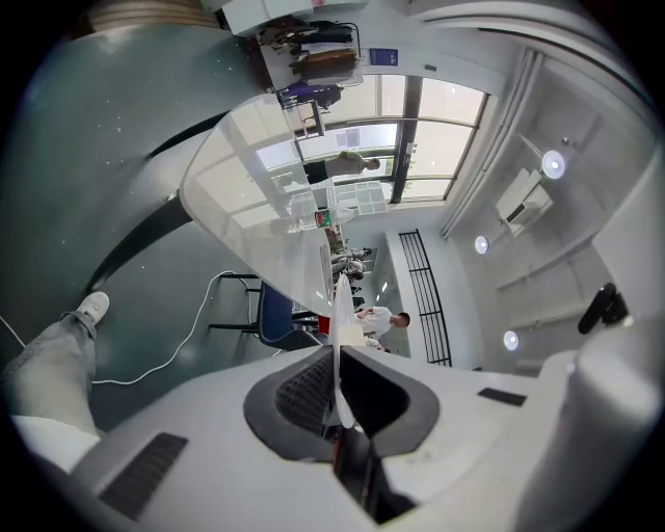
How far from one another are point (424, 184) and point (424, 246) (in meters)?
1.99

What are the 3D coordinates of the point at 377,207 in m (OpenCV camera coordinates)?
(0.927, -1.287, 3.220)

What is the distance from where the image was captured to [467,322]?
371.1 centimetres

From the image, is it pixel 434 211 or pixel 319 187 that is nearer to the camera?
pixel 319 187

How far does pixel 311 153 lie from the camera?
3.05 meters

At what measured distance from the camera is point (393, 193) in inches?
160.67

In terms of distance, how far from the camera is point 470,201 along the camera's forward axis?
3348mm

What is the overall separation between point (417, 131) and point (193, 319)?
4.52 meters

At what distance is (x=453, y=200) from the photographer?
3.90 metres

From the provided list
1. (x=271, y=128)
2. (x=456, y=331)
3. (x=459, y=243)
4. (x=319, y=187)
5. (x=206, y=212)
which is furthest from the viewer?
(x=459, y=243)

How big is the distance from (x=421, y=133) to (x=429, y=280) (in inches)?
156.35

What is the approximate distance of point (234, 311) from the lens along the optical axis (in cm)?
98.0

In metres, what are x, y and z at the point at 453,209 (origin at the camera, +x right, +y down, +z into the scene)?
(3.704, -1.790, 4.066)

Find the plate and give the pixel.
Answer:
(338,307)

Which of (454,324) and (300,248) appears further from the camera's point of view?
(454,324)

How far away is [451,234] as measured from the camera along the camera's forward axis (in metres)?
4.76

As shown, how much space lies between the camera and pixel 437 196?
4.23 m

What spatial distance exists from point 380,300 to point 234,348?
549.6 centimetres
